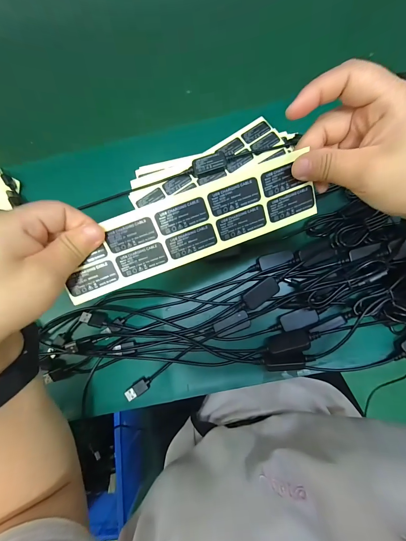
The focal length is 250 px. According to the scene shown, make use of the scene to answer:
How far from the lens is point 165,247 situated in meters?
0.19

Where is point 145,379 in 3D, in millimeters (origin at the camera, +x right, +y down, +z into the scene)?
(-68, 129, 295)

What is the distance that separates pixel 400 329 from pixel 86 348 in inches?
14.21

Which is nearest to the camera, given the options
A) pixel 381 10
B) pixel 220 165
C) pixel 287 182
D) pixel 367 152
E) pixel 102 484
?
pixel 367 152

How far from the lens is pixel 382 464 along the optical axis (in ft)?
0.59

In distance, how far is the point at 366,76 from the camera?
0.14 meters

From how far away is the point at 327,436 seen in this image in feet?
0.75

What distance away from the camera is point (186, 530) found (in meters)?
0.16

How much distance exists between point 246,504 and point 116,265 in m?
0.19

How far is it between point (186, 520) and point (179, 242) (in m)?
0.19

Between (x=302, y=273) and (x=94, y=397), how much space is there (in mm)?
289

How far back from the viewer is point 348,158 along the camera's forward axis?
16.2 cm

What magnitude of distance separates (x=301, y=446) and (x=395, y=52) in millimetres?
730

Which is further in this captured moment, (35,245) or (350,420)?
(350,420)

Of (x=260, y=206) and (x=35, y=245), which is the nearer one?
(x=35, y=245)

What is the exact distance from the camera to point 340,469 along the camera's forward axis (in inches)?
7.36

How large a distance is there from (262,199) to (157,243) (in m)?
0.09

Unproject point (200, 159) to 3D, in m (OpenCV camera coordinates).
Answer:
(-0.004, -0.140, 0.314)

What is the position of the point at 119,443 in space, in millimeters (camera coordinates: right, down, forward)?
(-253, 522, 754)

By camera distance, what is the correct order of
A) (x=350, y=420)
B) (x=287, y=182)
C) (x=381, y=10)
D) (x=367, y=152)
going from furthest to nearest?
(x=381, y=10), (x=350, y=420), (x=287, y=182), (x=367, y=152)

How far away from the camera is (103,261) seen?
19.0cm

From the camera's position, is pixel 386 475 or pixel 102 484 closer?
pixel 386 475

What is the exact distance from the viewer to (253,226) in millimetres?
194
